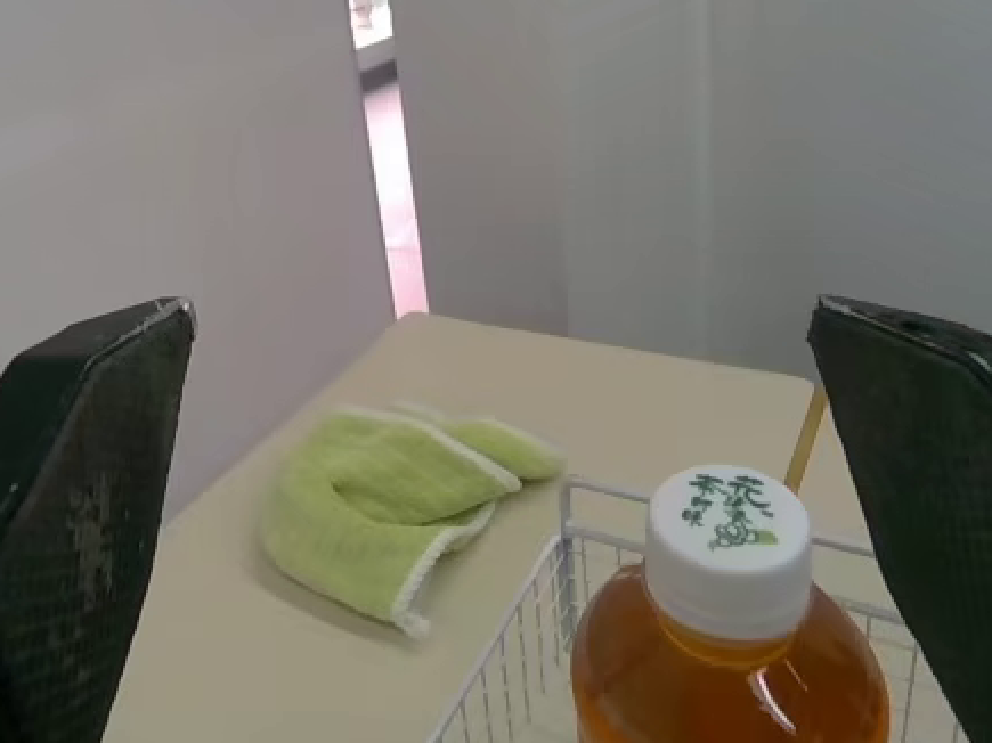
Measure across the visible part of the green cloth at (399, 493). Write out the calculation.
Actual span ~ 14.1 cm
Endpoints: (320, 590), (462, 418)
Span in the image = sqrt((462 - 320)**2 + (590 - 418)**2) = 223 px
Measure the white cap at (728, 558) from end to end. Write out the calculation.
Actual span ~ 3.1 cm
Endpoints: (728, 466), (728, 639)
Span in the image = 639 - 466 = 173 px
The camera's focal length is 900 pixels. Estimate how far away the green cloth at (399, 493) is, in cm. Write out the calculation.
Depth = focal length * actual span / span in the image = 900 * 14.1 / 223 = 56.9 cm
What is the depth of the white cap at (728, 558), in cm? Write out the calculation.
Depth = focal length * actual span / span in the image = 900 * 3.1 / 173 = 16.1 cm
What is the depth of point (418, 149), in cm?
99.8
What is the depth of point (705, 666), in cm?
17.6
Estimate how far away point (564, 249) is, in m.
0.921
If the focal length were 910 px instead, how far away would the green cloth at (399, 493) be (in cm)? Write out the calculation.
Depth = focal length * actual span / span in the image = 910 * 14.1 / 223 = 57.5 cm
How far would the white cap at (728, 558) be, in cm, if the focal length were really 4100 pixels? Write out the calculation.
Depth = focal length * actual span / span in the image = 4100 * 3.1 / 173 = 73.5 cm
